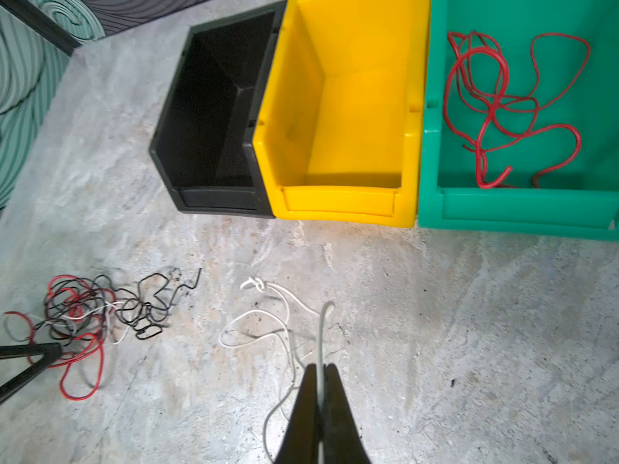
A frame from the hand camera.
Tell me how far into the scene the spot at (261, 126) sits, measured from the camera.
I'd say 0.203 m.
Find the depth of the spot at (392, 242).
Approximately 0.220 m.
Along the viewing direction, how far away is the spot at (398, 54)?
The spot at (398, 54) sits about 0.248 m away.
Is it the spot at (33, 82) or the spot at (426, 264) that's closer to the camera?
Should be the spot at (426, 264).
